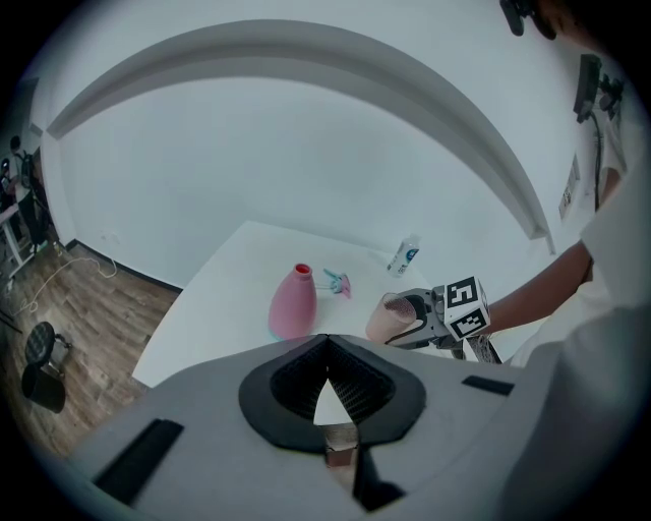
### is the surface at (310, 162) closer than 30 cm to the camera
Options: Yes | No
No

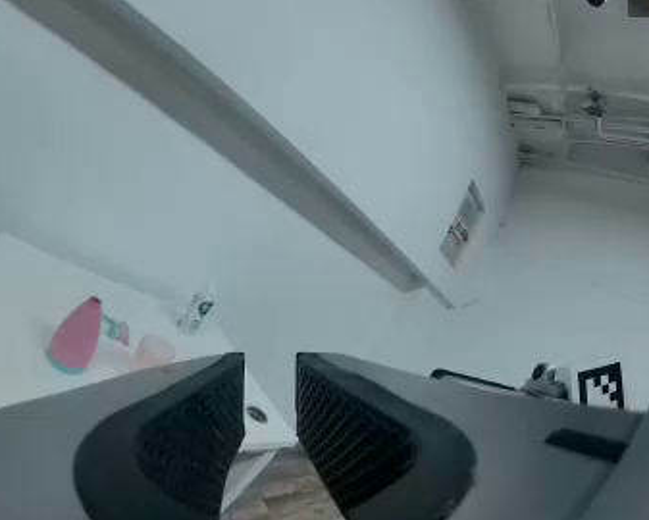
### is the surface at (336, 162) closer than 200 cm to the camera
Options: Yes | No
Yes

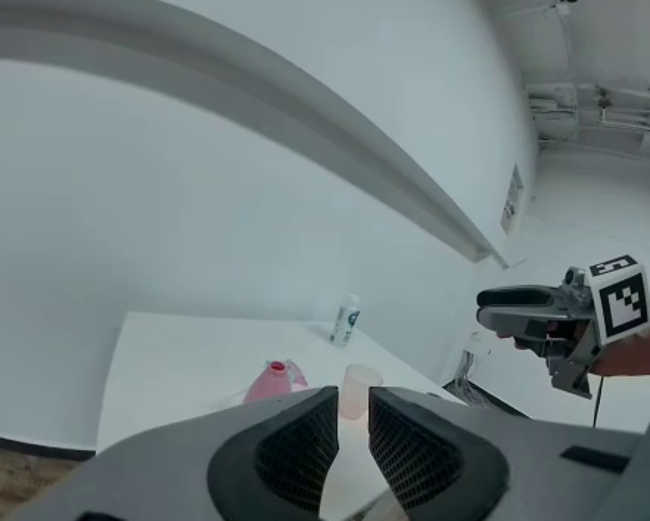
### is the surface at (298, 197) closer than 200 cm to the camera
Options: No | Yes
Yes

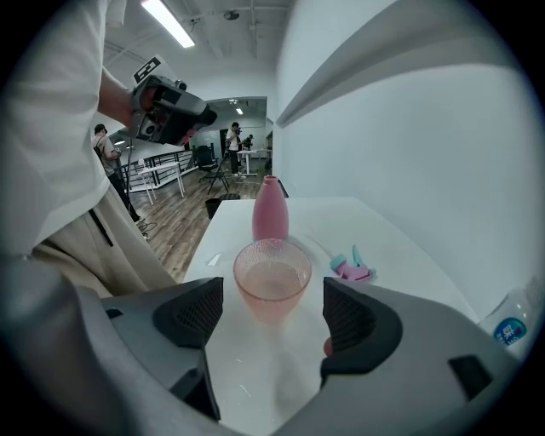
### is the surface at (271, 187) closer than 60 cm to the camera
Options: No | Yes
Yes

